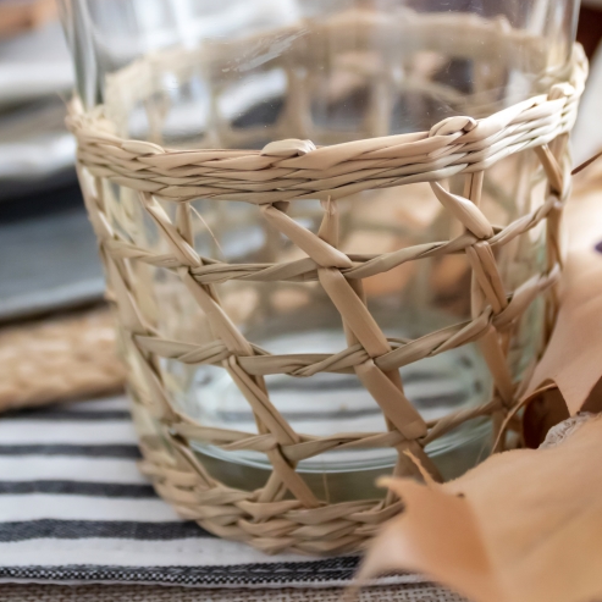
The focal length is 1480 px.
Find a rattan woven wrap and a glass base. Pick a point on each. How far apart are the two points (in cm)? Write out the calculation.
Rattan woven wrap: at (319, 260), depth ~ 21.2 cm
Glass base: at (338, 417), depth ~ 24.8 cm
Gap across the image ~ 3.0 cm
Depth gap = 24.8 - 21.2 = 3.6 cm
Distance = sqrt(gap across the image**2 + depth gap**2) = sqrt(3.0**2 + 3.6**2) = 4.7 cm
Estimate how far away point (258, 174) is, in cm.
20.9
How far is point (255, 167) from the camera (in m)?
0.208
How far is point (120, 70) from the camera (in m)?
0.248
